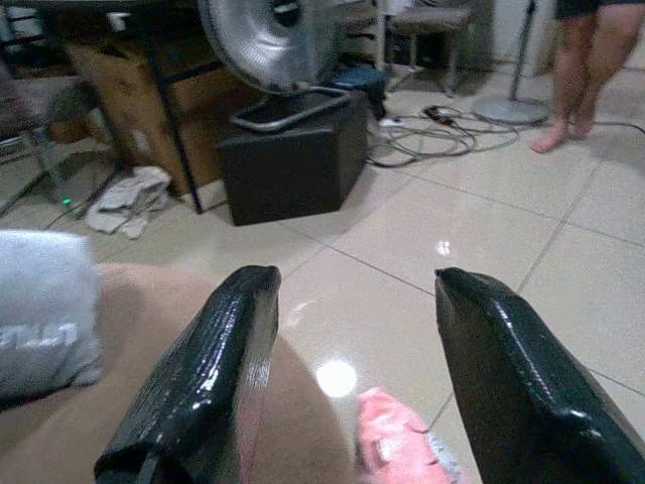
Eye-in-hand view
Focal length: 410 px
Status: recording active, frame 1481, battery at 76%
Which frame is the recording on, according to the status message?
Frame 1481
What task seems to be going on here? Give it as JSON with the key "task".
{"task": "unclear, possibly handling cloth items with the gripper"}
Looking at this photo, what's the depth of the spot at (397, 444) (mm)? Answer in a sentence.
Its depth is about 460 mm.
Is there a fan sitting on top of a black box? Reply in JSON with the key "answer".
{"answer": "yes"}
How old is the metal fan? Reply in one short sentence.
I can't tell the fan's age from a photo.
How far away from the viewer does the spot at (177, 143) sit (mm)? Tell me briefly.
1337 mm from the camera.
